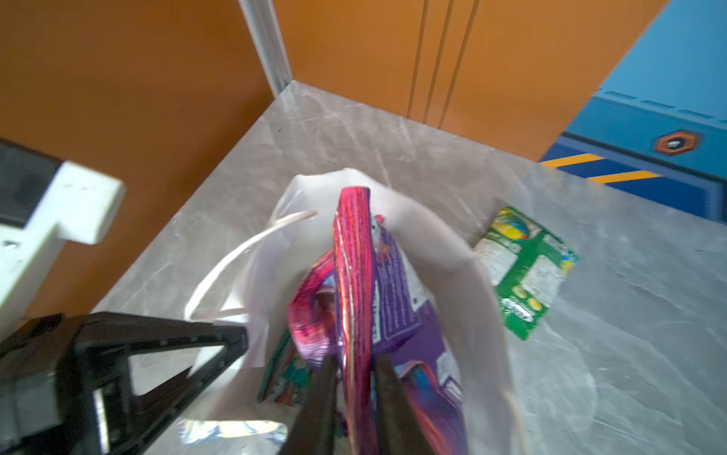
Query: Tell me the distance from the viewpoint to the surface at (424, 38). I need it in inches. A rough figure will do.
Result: Roughly 17 in
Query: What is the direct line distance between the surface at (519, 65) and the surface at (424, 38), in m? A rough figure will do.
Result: Roughly 0.16 m
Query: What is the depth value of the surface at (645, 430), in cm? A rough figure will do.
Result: Roughly 32 cm
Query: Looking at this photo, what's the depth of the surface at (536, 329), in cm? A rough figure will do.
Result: Roughly 38 cm
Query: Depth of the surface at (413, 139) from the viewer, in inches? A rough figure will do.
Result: Roughly 22 in
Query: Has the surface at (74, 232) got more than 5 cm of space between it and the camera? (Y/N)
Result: Y
